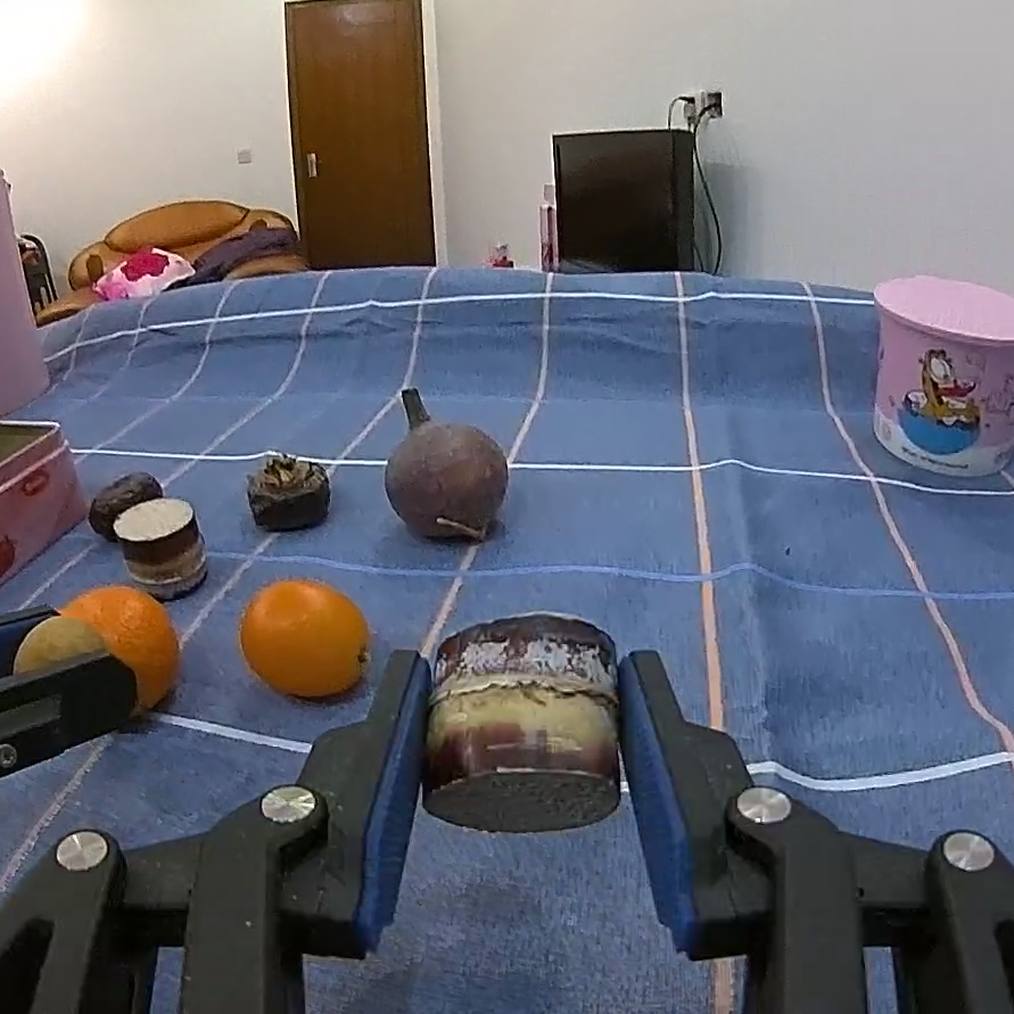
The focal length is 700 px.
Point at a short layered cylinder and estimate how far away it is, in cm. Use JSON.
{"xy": [522, 738], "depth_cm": 9.9}
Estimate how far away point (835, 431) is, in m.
0.366
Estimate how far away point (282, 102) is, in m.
3.724
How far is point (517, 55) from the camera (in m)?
2.661
